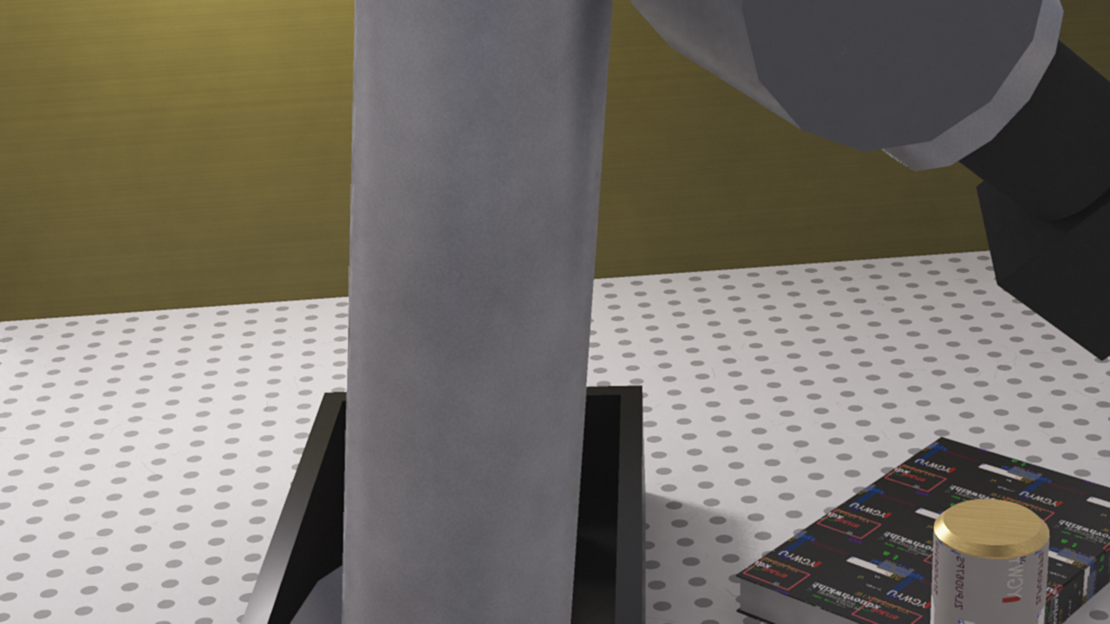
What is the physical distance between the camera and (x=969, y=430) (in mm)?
1302

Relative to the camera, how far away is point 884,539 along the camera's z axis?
1123 mm

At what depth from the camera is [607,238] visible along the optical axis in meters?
1.576

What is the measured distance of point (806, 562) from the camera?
3.615 feet

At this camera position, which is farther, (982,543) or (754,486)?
(754,486)

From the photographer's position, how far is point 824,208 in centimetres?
158.2

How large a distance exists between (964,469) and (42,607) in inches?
22.09

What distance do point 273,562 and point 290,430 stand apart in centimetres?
32.8

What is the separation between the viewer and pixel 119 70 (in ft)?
4.888

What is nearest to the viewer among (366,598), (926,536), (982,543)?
(366,598)

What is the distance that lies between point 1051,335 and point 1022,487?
0.967 feet

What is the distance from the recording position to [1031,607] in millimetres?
905

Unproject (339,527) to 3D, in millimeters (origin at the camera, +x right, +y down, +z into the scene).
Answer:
(-132, 132, 1189)

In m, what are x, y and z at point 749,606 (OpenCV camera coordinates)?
(0.110, 0.166, 1.096)

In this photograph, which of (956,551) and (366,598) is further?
(956,551)

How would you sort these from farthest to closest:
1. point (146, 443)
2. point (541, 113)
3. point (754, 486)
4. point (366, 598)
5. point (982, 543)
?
1. point (146, 443)
2. point (754, 486)
3. point (982, 543)
4. point (366, 598)
5. point (541, 113)

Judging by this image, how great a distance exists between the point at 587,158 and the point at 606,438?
654mm

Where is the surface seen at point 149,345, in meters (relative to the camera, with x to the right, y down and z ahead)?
(-0.313, 0.026, 1.500)

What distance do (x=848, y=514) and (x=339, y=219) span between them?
1.842 feet

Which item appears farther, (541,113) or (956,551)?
(956,551)

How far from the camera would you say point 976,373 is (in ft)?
4.544

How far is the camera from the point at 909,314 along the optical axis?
4.894 ft

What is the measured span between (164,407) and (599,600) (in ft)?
1.390
